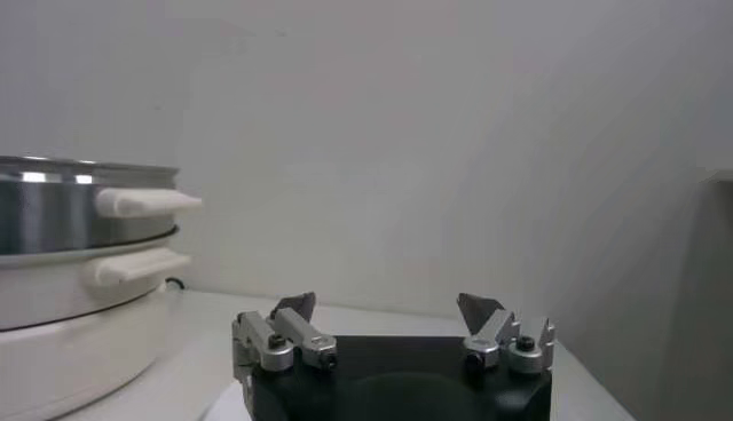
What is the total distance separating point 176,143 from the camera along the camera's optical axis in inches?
26.71

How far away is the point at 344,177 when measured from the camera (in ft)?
2.139

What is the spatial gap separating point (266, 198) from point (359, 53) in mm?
298

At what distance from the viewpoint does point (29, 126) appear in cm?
70.7

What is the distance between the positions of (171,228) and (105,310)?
11.4 centimetres

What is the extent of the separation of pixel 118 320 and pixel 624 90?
2.464 feet

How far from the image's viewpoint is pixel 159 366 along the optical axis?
0.420m

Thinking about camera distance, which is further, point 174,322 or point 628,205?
point 628,205

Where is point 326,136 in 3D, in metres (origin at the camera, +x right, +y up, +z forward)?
(-0.076, 0.130, 0.649)

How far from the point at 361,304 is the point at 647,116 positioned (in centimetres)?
56.4

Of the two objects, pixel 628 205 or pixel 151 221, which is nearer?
pixel 151 221

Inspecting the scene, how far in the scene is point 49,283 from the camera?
0.983ft

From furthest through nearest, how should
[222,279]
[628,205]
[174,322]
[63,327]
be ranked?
[222,279] → [628,205] → [174,322] → [63,327]

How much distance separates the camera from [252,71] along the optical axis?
65.3 cm

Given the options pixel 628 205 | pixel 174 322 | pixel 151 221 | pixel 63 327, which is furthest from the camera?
pixel 628 205

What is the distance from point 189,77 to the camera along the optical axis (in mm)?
666

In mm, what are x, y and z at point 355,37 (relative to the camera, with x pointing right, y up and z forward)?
(-25, 294, 629)

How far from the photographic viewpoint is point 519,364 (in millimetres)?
149

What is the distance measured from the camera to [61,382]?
1.025ft

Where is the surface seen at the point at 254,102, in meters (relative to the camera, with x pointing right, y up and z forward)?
(-0.204, 0.193, 0.657)

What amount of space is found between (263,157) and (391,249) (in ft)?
0.911

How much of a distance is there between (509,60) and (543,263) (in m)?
0.342
